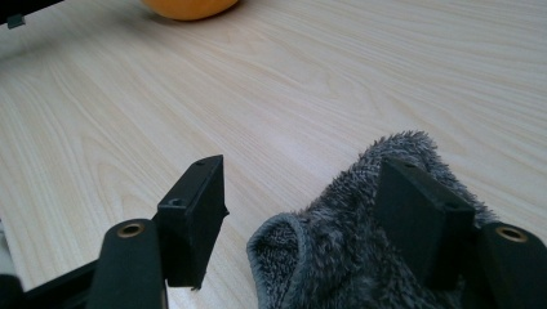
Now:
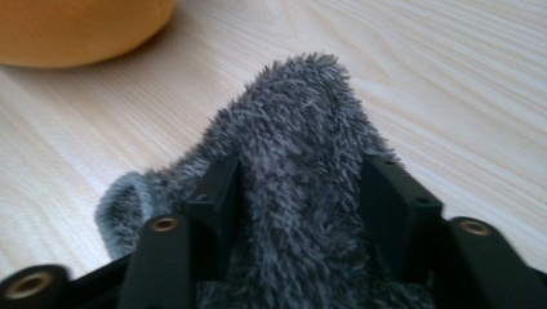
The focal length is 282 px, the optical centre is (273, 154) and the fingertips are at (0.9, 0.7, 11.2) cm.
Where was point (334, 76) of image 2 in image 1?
[427, 147]
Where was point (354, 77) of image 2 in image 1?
[438, 148]
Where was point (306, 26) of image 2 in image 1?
[389, 110]
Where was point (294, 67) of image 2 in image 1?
[397, 141]
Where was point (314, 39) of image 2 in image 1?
[397, 120]
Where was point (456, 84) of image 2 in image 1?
[530, 157]
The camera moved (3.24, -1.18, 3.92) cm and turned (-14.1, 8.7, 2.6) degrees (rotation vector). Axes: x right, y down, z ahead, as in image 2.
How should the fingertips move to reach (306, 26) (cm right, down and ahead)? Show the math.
Match in image 1: (389, 110)
Lens distortion: small
Corrected for the turn = (389, 110) rotated by (14.1, -8.7, -2.6) degrees = (344, 34)
Parallax in x = 344 - 306 = 38 px
Pixels from centre = 344 - 273 = 71 px
Depth = (focal length · move right - pixels from centre · move ahead) / parallax = (282 · 3.24 - 71 · 3.92) / 38 = (913.68 - 278.32) / 38 = 635.36 / 38 = 16.7 cm
Right of the camera = (x - centre x) · depth / focal length = (306 - 273) · 16.7 / 282 = 2.0 cm
Down from the camera = (y - centre y) · depth / focal length = (26 - 154) · 16.7 / 282 = -7.6 cm
From the fingertips = (right, down, depth) - fingertips = (2.0, -7.6, 16.7) - (0.9, 0.7, 11.2) = (1.1, -8.3, 5.5) cm
Between the fingers? no
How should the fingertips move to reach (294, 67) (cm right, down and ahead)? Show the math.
Match in image 1: (397, 141)
Lens distortion: small
Corrected for the turn = (397, 141) rotated by (14.1, -8.7, -2.6) degrees = (351, 67)
Parallax in x = 351 - 294 = 57 px
Pixels from centre = 351 - 273 = 78 px
Depth = (focal length · move right - pixels from centre · move ahead) / parallax = (282 · 3.24 - 78 · 3.92) / 57 = (913.68 - 305.76) / 57 = 607.92 / 57 = 10.7 cm
Right of the camera = (x - centre x) · depth / focal length = (294 - 273) · 10.7 / 282 = 0.8 cm
Down from the camera = (y - centre y) · depth / focal length = (67 - 154) · 10.7 / 282 = -3.3 cm
From the fingertips = (right, down, depth) - fingertips = (0.8, -3.3, 10.7) - (0.9, 0.7, 11.2) = (-0.1, -4.0, -0.5) cm
Between the fingers? no
